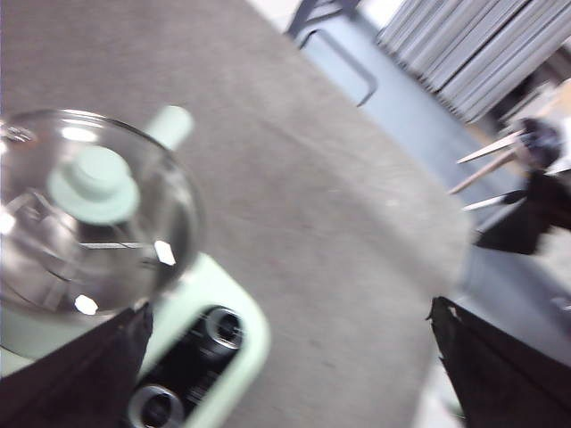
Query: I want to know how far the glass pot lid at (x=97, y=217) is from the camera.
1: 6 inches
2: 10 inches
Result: 2
